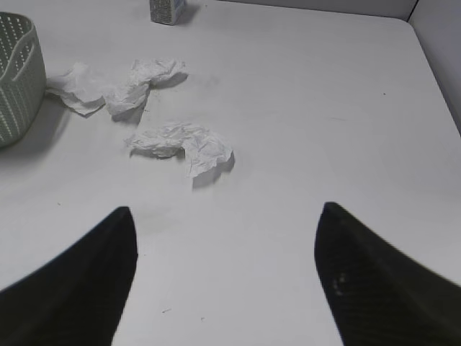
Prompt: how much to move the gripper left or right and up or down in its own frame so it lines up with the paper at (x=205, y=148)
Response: The gripper should go 0.021 m to the left and 0.081 m down.

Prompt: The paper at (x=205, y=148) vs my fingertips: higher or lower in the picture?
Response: The paper at (x=205, y=148) is higher in the picture.

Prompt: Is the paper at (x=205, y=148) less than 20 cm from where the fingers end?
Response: no

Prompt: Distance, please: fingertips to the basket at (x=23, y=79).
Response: Around 0.358 m to the basket at (x=23, y=79).

